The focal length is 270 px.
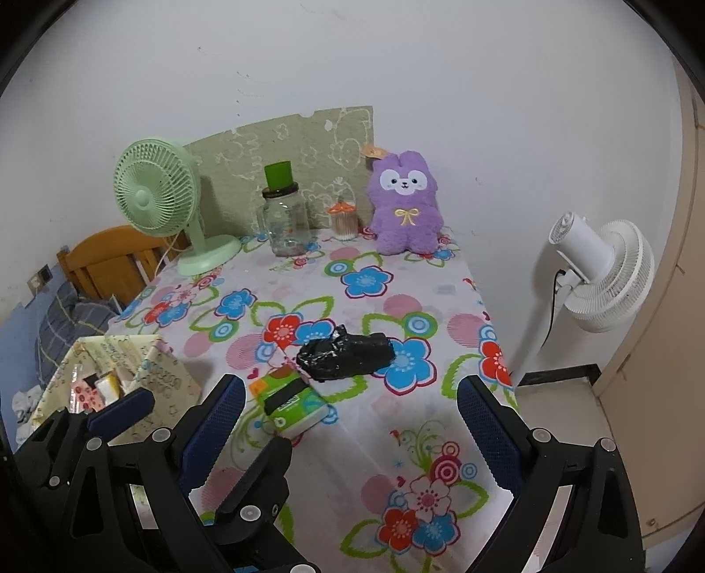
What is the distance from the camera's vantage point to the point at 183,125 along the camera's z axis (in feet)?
1.591

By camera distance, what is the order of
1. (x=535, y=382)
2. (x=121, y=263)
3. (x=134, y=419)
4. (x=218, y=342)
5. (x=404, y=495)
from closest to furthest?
1. (x=134, y=419)
2. (x=404, y=495)
3. (x=218, y=342)
4. (x=121, y=263)
5. (x=535, y=382)

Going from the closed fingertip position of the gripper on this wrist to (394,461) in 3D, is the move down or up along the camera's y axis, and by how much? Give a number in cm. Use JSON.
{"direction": "down", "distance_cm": 10.7}

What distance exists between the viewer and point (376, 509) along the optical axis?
177mm

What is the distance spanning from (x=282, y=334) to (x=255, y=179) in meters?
0.429

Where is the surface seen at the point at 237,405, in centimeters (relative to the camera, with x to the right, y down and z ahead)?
(-4.7, 4.4, 10.1)

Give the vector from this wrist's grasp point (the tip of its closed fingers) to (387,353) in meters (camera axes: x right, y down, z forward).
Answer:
(0.040, 0.020, 0.164)

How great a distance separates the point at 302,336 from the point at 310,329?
0.015 meters

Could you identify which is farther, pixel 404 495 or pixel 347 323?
pixel 347 323

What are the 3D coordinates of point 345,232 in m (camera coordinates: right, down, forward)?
(-0.010, -0.148, 0.567)

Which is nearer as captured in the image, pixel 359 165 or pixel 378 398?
pixel 378 398

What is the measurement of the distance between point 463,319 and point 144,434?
0.396 meters

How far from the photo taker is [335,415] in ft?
0.843

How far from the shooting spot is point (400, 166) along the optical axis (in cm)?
49.2

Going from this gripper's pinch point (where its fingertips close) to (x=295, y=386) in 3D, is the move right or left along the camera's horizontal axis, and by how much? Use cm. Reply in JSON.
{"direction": "left", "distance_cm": 5.6}

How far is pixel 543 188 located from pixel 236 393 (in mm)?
731

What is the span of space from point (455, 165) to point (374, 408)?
20.77 inches

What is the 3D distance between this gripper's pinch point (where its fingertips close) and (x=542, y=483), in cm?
9.8

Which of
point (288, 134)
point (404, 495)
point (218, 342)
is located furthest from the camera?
point (288, 134)

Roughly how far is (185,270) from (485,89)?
0.787 metres

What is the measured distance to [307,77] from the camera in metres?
0.425

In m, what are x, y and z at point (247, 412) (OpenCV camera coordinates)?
(-0.112, 0.121, 0.265)

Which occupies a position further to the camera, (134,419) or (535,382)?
(535,382)

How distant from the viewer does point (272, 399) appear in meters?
0.249

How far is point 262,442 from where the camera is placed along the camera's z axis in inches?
9.26

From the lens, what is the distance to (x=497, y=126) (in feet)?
1.448

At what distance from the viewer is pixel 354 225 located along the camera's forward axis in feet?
1.840
